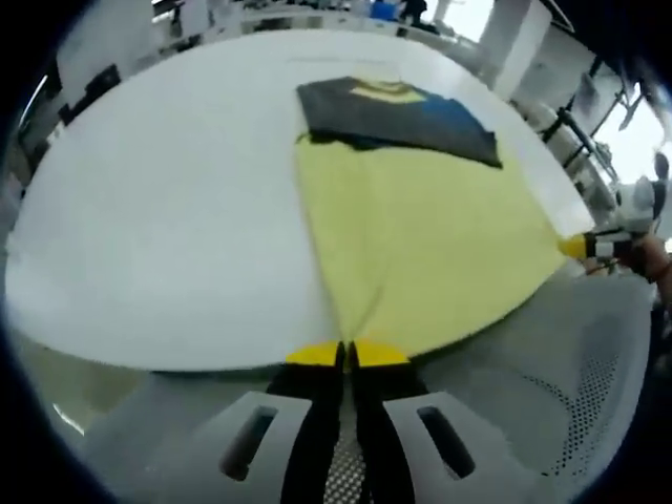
Between pixel <495, 182> and pixel <229, 277>, which is further from where the shot was taken?
=> pixel <495, 182>
Please tell me the depth of pixel <260, 95> as seen from the camera. [mm]
=> 289
Give me the depth of pixel <344, 72>. [mm]
=> 361
